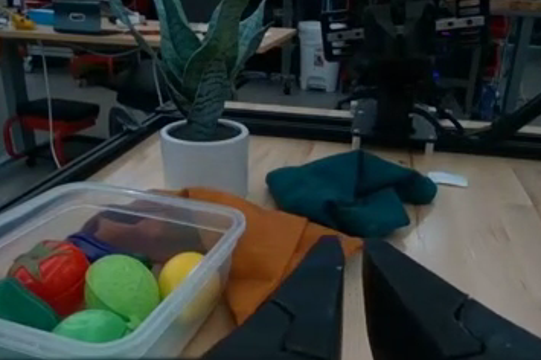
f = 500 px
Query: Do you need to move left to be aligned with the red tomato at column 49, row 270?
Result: Yes
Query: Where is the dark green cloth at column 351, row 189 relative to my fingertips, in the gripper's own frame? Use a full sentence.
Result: The fingertips will meet the dark green cloth at column 351, row 189 after a gripper-frame move of 3.1 centimeters to the right, 12.3 centimeters down and 36.4 centimeters forward.
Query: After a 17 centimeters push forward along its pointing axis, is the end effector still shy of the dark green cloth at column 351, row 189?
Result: Yes
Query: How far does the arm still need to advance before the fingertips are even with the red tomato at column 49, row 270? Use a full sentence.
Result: Along where the gripper points, the separation between its tips and the red tomato at column 49, row 270 is 19.8 centimeters.
